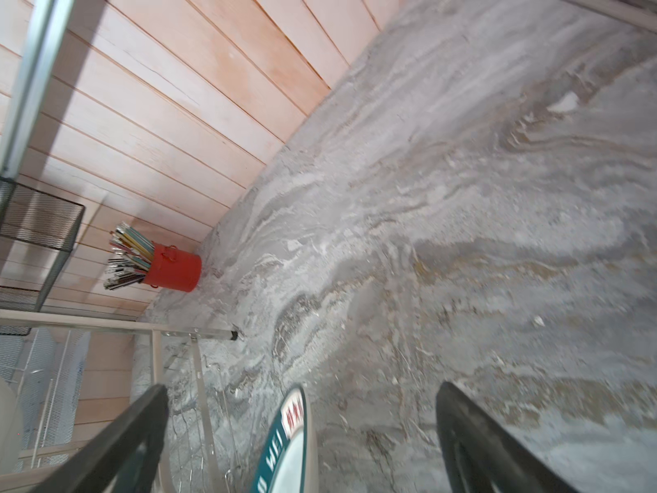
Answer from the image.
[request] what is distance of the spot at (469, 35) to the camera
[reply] About 14.5 inches.
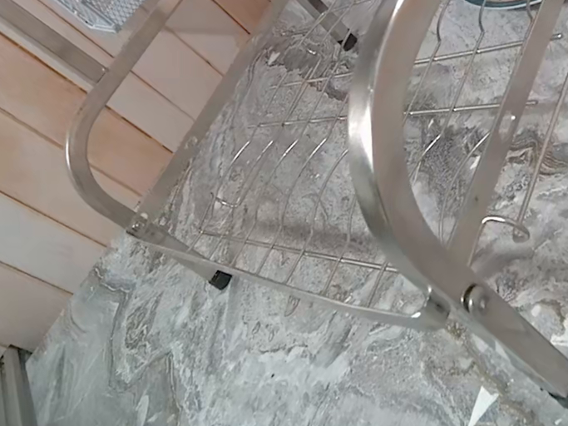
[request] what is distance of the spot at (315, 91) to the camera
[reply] About 20.7 inches.
